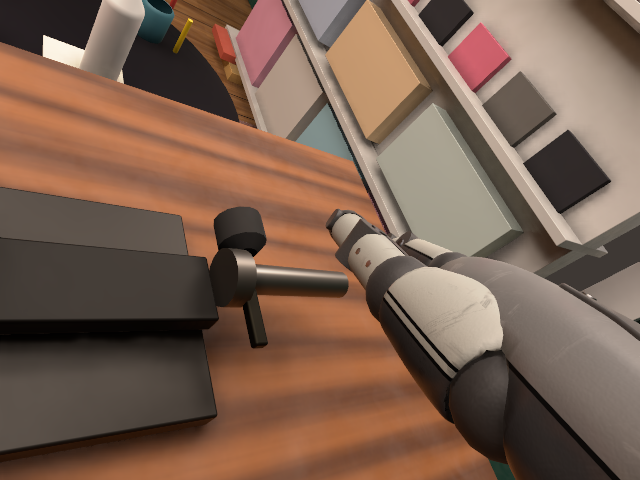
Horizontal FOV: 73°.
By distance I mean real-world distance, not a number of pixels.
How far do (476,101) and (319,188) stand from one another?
2.800ft

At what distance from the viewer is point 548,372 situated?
62 mm

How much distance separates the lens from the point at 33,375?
0.22 m

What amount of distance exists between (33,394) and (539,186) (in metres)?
1.11

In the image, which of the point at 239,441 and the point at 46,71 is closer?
the point at 239,441

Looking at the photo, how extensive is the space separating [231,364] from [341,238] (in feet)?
0.71

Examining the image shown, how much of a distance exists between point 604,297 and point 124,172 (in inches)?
48.32

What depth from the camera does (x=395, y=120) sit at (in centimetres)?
143.3

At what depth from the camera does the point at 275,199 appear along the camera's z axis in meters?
0.47

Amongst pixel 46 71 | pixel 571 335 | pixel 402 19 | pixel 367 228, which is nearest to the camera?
pixel 571 335

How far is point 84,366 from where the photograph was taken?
241 mm

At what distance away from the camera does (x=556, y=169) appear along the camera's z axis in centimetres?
104.5

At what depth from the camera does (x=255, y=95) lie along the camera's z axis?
6.704ft

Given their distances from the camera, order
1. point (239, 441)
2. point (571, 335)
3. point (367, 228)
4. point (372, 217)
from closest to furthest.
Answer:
point (571, 335), point (367, 228), point (239, 441), point (372, 217)

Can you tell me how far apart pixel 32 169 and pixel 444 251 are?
12.22 inches

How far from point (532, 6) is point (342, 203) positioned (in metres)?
1.00

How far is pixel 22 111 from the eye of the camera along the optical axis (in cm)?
33.3

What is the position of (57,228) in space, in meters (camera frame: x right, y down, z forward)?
(-0.169, -0.007, 0.278)

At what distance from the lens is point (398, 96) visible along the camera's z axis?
1.38 m

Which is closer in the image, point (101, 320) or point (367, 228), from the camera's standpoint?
point (367, 228)

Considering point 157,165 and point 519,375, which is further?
point 157,165

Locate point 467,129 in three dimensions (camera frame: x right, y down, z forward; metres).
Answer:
(0.431, -0.323, 1.261)

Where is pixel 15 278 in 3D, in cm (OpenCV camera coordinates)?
(-15.7, 2.0, 22.2)
